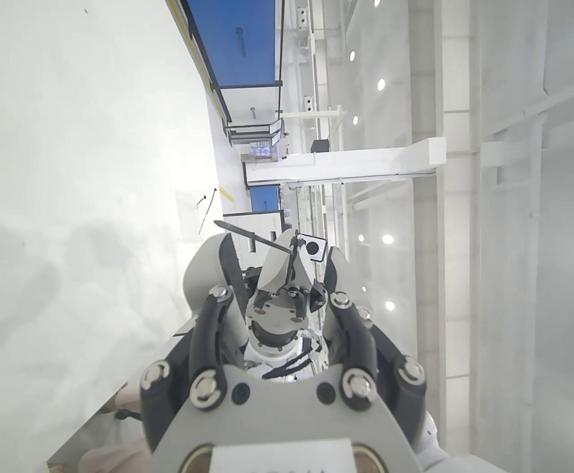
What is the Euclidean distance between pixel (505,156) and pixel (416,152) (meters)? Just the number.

1.13

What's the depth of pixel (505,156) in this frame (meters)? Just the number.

2.76

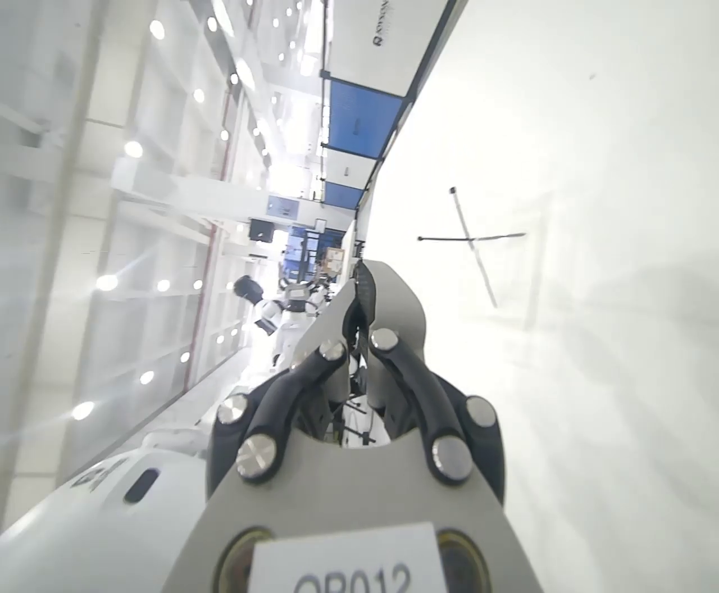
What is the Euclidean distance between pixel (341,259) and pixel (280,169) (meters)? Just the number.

5.50

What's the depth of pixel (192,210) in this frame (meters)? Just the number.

5.56

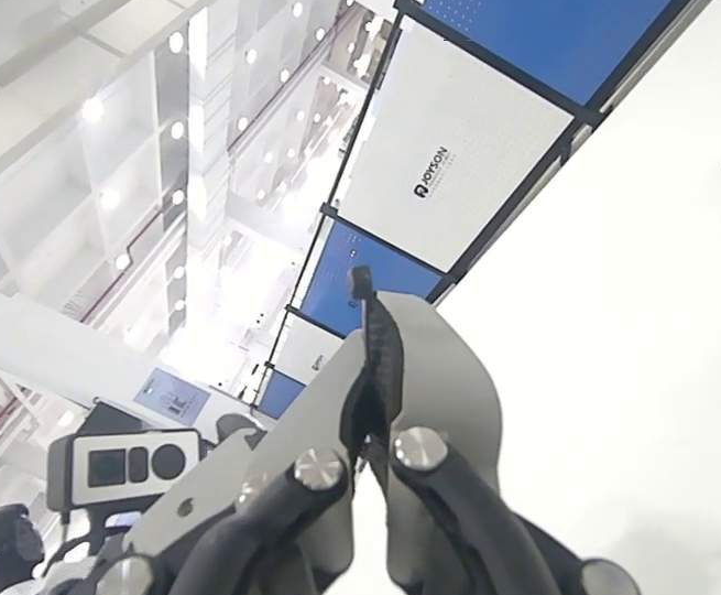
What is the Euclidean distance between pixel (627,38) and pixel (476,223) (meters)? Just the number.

1.21

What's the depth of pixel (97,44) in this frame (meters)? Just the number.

6.72

